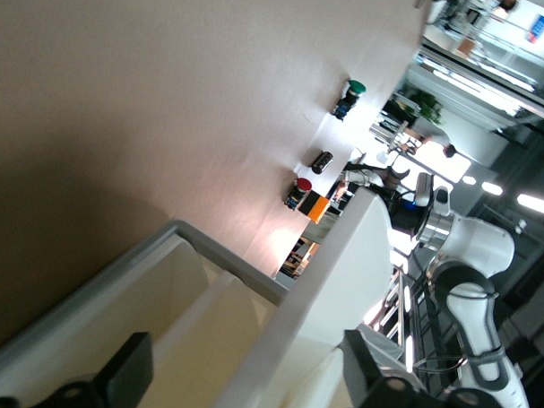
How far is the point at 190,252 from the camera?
361mm

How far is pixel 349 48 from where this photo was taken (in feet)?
1.84

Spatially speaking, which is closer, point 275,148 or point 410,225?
point 275,148

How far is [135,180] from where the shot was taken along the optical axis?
0.894 feet

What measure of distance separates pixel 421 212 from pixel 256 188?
0.36 meters

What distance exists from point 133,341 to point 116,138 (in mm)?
140

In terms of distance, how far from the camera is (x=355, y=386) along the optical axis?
125 mm

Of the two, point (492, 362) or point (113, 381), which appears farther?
point (492, 362)

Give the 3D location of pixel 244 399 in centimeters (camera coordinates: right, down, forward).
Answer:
(-1.1, 7.5, 13.1)

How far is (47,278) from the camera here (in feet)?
0.82

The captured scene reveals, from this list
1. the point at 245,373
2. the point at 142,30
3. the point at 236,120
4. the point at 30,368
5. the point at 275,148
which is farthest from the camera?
the point at 275,148

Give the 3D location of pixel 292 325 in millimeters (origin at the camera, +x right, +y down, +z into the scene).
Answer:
(9, 54, 154)

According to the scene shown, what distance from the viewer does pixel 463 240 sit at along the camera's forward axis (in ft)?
2.11

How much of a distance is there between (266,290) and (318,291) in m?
0.18

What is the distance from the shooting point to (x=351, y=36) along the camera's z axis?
1.765ft

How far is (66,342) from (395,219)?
62.5 centimetres

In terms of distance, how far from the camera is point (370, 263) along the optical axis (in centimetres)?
23.0

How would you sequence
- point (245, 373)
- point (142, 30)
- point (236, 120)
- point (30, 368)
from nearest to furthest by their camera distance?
point (245, 373), point (142, 30), point (30, 368), point (236, 120)

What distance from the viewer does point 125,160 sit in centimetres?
24.7

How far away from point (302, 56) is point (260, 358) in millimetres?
364

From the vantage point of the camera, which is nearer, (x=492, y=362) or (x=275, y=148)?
(x=275, y=148)

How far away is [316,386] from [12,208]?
25.7cm

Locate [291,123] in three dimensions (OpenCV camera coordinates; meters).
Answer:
(0.030, -0.122, 0.528)
